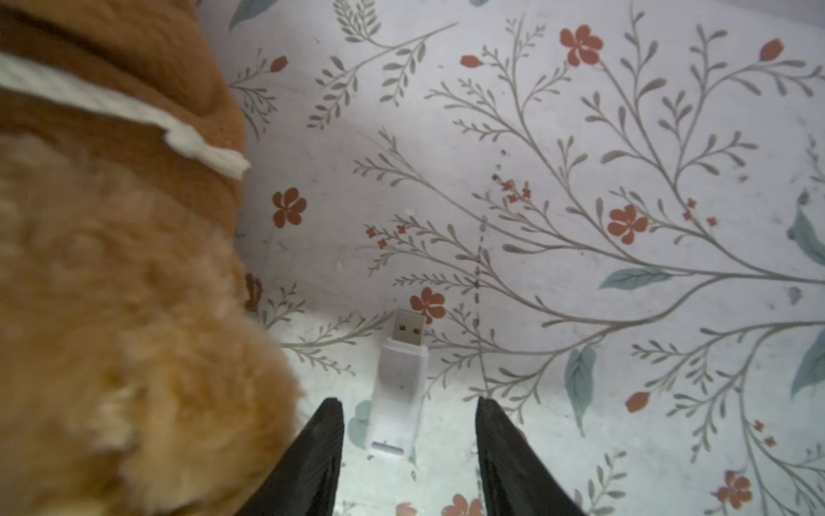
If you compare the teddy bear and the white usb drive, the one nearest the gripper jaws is the white usb drive.
